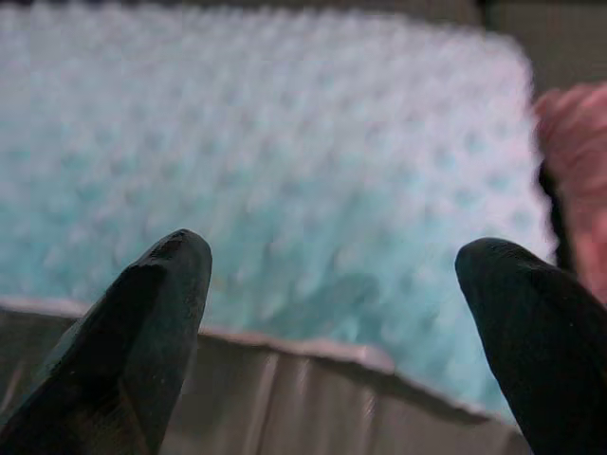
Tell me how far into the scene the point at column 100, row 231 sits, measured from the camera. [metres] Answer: Approximately 0.176 m
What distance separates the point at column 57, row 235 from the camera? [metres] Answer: Approximately 0.178 m
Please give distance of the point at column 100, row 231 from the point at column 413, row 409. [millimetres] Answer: Approximately 168 mm
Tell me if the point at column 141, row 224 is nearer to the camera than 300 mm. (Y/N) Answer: Y
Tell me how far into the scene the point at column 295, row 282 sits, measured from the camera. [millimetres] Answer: Approximately 180 mm
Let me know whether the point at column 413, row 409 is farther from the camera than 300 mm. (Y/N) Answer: N
